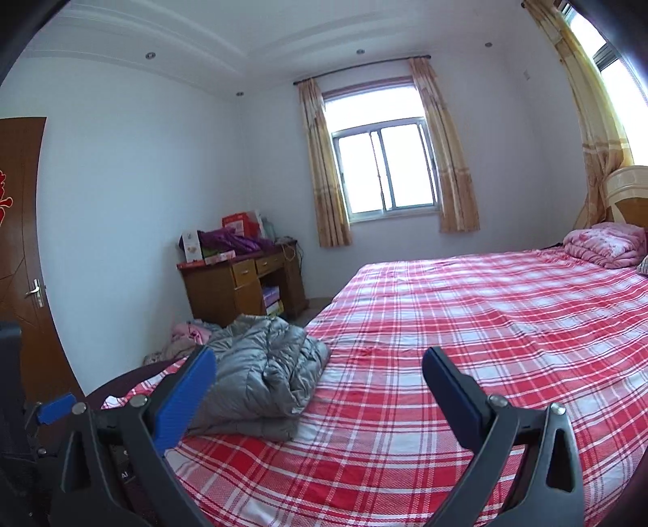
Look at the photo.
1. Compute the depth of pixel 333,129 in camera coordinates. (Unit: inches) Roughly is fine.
92 inches.
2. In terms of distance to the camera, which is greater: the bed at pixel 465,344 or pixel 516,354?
The bed at pixel 465,344.
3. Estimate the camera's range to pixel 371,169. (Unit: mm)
2317 millimeters.
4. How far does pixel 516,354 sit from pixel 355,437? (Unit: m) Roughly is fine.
0.37 meters.
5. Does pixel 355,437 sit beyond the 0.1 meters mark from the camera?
Yes.
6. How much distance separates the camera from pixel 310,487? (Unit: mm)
220 millimeters.
